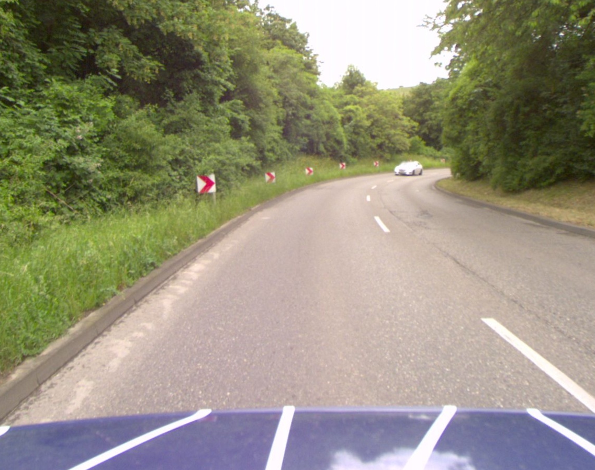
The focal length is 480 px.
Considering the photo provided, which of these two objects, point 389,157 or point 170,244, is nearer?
point 170,244

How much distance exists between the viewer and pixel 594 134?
1327cm

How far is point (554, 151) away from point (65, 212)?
576 inches

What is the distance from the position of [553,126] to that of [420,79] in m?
62.7

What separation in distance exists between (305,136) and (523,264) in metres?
36.1

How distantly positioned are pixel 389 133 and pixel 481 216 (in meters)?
44.8

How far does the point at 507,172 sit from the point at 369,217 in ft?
23.8

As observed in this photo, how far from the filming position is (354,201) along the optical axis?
19.9 m

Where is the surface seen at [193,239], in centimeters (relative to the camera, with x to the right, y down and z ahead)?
(-198, 7, 904)

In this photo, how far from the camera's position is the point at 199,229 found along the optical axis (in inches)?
385

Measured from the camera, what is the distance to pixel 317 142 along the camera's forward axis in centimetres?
4246

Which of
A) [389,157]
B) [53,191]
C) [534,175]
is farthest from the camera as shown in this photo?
[389,157]

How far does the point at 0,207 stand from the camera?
746 cm

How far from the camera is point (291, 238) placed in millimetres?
10809

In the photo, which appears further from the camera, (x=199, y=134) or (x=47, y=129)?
(x=199, y=134)

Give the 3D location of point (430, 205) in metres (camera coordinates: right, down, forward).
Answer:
(4.82, -1.11, 17.49)

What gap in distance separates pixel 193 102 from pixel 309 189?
13242 millimetres

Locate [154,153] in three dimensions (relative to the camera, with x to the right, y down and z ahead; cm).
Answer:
(-356, -202, 1150)

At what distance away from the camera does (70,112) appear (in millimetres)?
9828

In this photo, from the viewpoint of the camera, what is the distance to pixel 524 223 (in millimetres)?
12186

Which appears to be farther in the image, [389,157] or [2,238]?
[389,157]

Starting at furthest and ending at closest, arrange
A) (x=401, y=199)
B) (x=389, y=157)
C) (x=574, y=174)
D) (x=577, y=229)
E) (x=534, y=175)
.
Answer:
1. (x=389, y=157)
2. (x=401, y=199)
3. (x=534, y=175)
4. (x=574, y=174)
5. (x=577, y=229)

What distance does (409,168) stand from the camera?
4821cm
